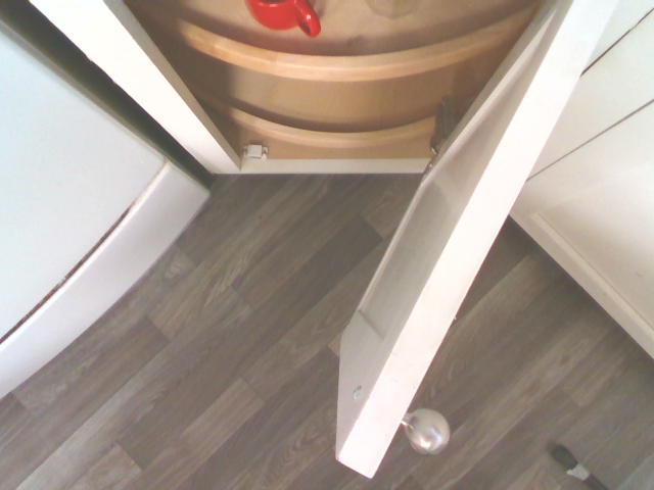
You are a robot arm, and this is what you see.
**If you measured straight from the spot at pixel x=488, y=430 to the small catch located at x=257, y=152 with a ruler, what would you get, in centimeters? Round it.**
The distance from the spot at pixel x=488, y=430 to the small catch located at x=257, y=152 is 61 cm.

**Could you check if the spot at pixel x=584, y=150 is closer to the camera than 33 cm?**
no

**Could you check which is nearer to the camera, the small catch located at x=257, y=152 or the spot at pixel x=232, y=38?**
Measured from the camera, the closer of the small catch located at x=257, y=152 and the spot at pixel x=232, y=38 is the spot at pixel x=232, y=38.

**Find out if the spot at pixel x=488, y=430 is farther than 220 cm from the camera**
no

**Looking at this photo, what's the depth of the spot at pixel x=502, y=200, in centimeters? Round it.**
Relative to the camera, the spot at pixel x=502, y=200 sits at a depth of 30 cm.

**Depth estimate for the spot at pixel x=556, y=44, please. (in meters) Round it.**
From where the picture was taken, the spot at pixel x=556, y=44 is about 0.30 m away.

